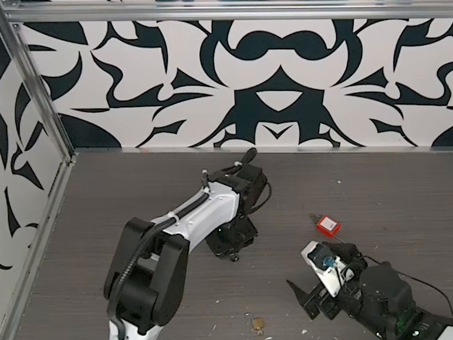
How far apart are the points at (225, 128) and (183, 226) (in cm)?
66.0
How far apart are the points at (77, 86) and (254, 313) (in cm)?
71.4
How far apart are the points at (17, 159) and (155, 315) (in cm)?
67.8
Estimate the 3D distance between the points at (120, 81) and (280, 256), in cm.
58.9
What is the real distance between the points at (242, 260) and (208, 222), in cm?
33.5
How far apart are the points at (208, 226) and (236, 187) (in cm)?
9.5
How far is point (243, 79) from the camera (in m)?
1.12
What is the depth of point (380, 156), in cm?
124.6
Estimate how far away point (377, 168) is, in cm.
124.6
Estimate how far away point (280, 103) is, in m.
1.18
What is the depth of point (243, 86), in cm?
112.3
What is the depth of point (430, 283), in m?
0.73
